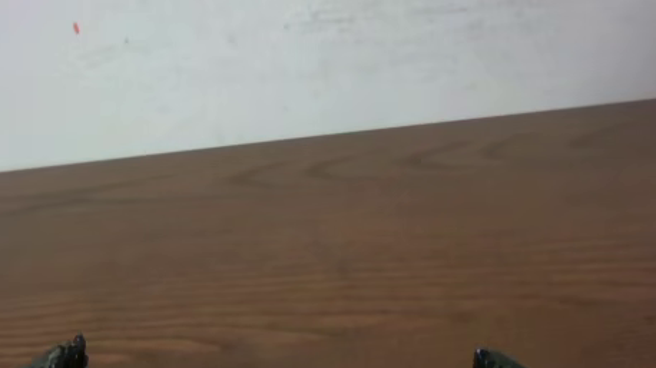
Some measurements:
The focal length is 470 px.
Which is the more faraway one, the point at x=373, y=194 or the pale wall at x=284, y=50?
the pale wall at x=284, y=50
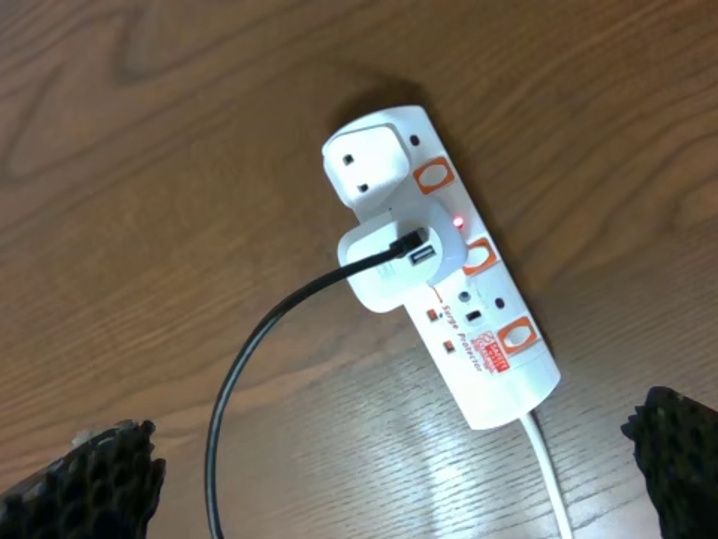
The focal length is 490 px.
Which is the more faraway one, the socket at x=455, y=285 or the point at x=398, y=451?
the point at x=398, y=451
